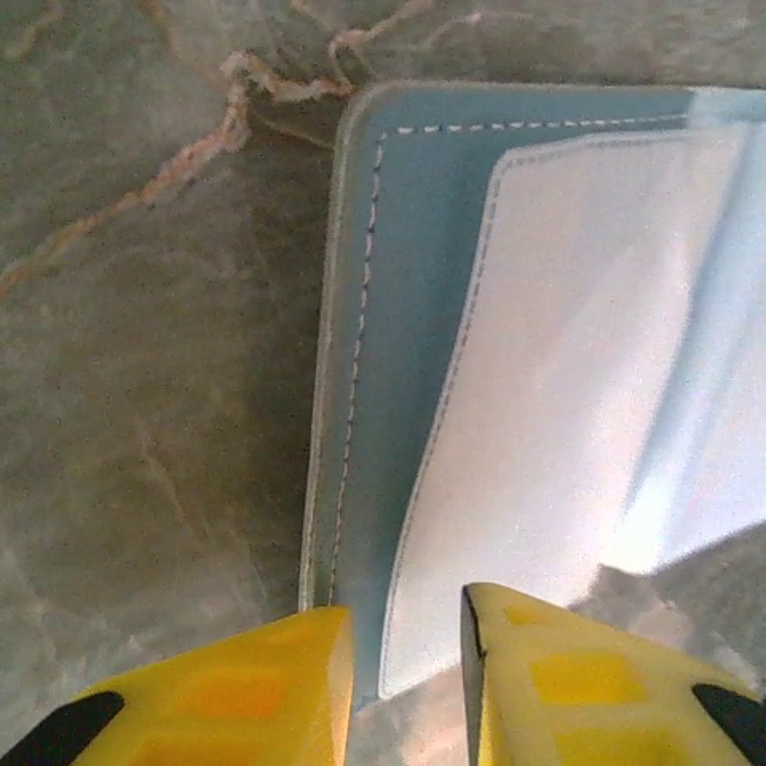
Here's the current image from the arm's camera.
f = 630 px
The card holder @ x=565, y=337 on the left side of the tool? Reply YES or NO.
NO
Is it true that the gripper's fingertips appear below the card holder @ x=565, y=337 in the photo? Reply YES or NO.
YES
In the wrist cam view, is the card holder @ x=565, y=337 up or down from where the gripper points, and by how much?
Up 35 millimeters
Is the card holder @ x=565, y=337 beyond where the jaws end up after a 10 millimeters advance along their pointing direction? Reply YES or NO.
YES
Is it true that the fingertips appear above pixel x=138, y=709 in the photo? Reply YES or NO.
YES
